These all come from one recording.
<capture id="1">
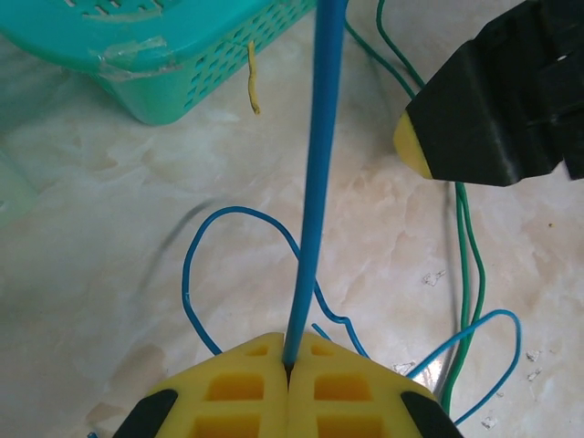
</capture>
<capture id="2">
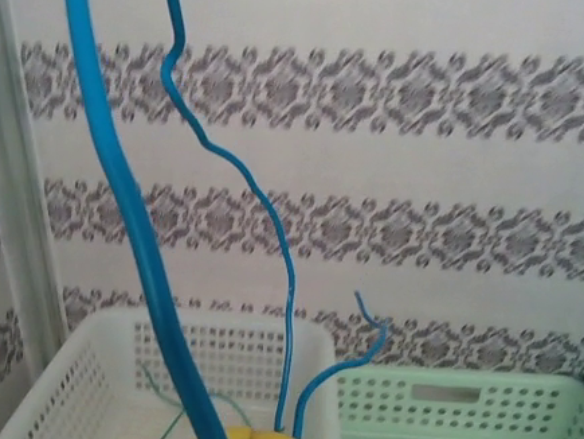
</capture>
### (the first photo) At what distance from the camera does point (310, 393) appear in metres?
0.064 m

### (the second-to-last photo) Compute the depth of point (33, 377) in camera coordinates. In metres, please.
0.151 m

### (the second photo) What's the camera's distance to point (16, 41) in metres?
0.493 m

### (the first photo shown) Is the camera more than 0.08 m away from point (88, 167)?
yes

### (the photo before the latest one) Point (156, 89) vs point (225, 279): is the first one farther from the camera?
no

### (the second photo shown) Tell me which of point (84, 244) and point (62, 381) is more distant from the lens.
point (84, 244)

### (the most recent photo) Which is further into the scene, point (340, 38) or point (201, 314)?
point (201, 314)

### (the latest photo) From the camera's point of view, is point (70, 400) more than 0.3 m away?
yes

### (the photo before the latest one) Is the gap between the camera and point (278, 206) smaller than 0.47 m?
yes

